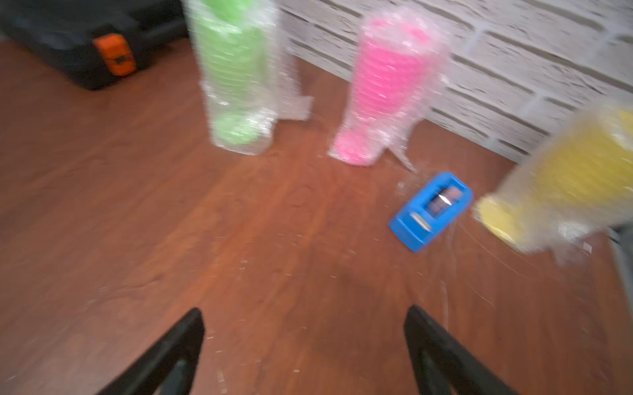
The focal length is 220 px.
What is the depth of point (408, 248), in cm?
30.0
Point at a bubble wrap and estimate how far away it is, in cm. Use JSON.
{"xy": [403, 56], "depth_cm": 22.8}
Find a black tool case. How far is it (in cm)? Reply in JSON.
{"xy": [95, 39], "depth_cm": 34.1}
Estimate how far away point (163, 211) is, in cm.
27.6
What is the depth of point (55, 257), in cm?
23.4
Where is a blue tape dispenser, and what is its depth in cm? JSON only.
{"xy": [445, 198], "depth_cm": 29.2}
